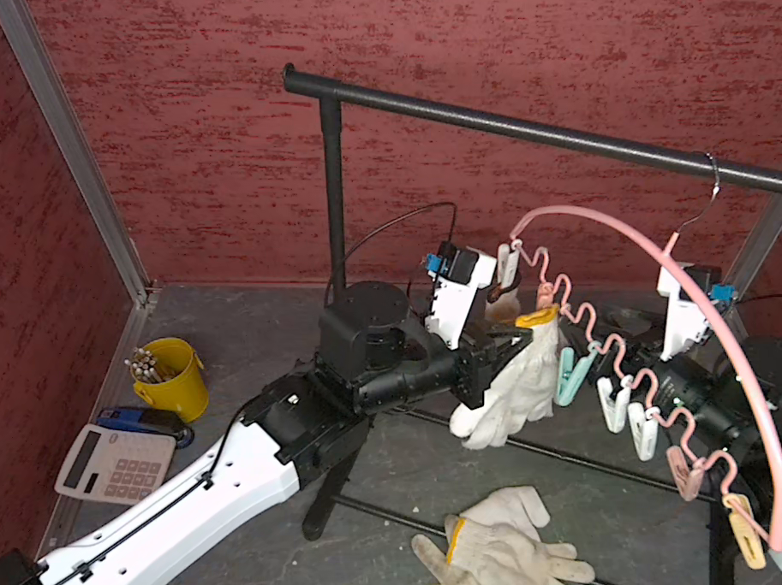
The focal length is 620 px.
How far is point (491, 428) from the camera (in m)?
0.72
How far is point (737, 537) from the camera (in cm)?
49.8
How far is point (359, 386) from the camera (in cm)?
50.7
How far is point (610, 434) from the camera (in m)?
0.63
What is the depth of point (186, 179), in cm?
107.3
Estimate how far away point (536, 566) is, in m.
0.86
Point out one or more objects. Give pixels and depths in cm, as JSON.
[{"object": "blue stapler", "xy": [152, 421], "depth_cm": 97.7}, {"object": "yellow cup", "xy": [165, 372], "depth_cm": 94.4}]
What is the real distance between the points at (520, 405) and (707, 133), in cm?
60.0
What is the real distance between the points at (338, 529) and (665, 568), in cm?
47.4
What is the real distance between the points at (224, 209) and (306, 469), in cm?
75.3
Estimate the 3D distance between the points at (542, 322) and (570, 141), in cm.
21.0
